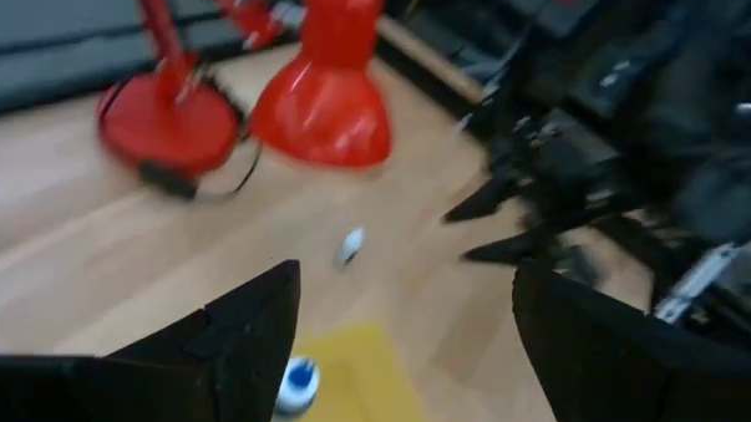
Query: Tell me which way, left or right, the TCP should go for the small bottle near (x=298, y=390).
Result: Left.
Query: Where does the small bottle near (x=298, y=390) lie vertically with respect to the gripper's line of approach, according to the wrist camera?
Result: Down by 5.4 inches.
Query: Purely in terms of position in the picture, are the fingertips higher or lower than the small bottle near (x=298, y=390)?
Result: Higher.
